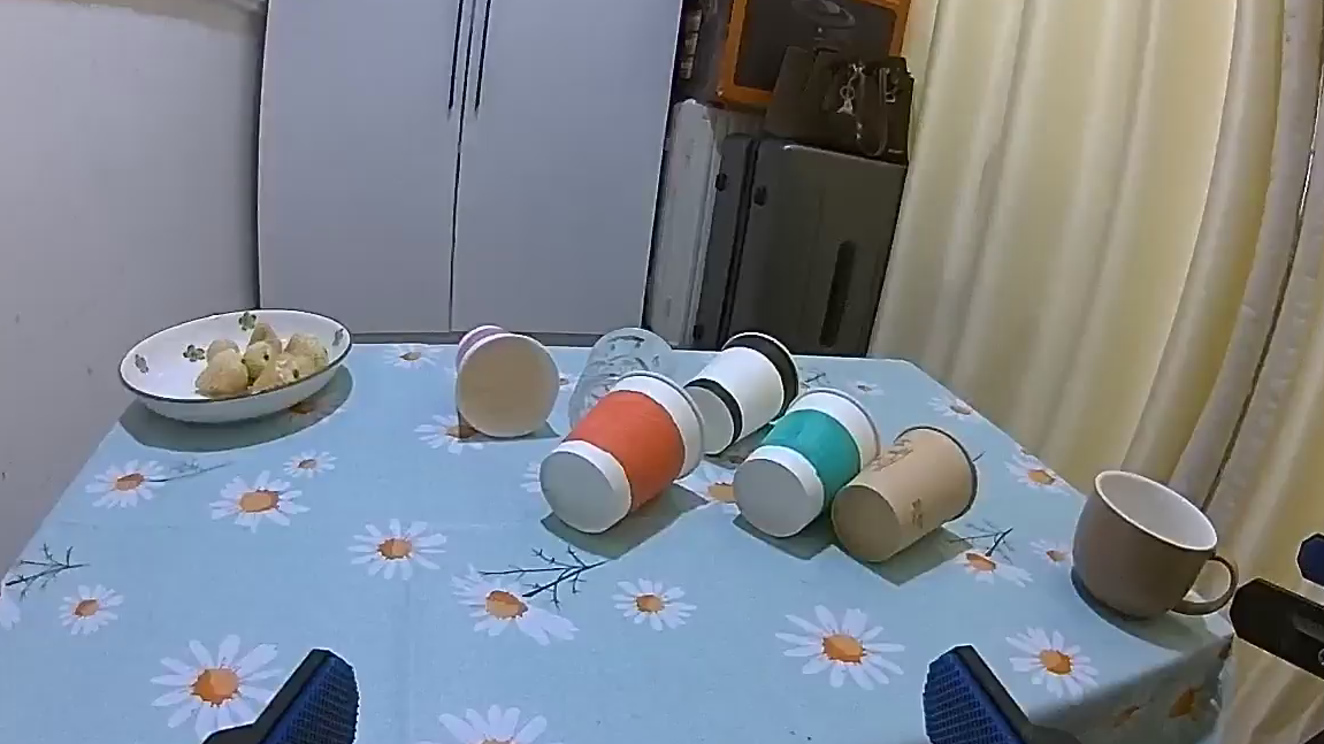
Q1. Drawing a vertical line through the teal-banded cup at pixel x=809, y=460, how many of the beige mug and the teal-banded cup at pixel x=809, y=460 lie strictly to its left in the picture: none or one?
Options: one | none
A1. none

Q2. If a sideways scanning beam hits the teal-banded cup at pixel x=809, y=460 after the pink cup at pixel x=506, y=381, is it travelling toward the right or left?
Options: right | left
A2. right

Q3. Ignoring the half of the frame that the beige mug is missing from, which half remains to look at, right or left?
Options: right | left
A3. right

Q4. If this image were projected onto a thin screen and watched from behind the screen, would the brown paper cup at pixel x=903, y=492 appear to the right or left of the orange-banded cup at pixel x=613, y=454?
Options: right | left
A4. left

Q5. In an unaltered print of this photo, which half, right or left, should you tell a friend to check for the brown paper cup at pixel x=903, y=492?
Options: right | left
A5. right

